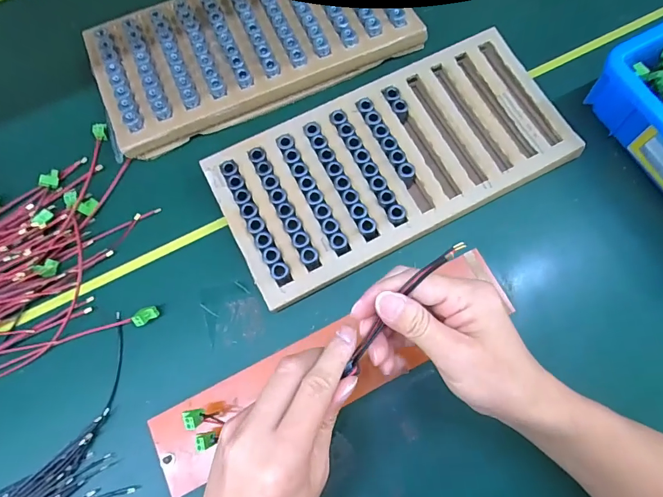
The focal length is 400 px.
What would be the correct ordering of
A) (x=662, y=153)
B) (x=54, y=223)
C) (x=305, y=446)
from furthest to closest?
(x=54, y=223) → (x=662, y=153) → (x=305, y=446)

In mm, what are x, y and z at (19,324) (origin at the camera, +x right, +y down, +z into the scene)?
(-307, 75, 431)

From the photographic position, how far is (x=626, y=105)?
0.369 meters

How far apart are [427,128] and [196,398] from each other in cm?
35.1

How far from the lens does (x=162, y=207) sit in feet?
1.477

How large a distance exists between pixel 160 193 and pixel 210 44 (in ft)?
0.600

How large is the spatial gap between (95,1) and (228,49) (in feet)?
0.801

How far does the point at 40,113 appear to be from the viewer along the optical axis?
0.544 m

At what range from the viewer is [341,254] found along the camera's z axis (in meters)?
0.389

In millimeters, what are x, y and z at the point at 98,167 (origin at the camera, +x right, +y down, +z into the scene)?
(-255, -89, 469)

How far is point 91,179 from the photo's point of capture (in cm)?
46.1

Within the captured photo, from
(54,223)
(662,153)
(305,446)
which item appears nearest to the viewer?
(305,446)

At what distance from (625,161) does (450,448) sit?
355mm

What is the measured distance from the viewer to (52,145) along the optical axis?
0.534 meters

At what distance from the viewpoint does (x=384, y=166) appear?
41.1cm

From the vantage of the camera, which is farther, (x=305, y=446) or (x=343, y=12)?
(x=343, y=12)

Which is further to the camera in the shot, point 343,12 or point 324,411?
point 343,12

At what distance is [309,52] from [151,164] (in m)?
0.219

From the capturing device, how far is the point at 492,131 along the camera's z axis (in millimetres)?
411

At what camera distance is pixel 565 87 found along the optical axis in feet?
1.438

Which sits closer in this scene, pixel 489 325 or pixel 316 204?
pixel 489 325

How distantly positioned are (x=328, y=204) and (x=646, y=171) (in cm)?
33.7

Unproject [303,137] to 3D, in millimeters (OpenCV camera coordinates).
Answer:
(-28, -117, 423)
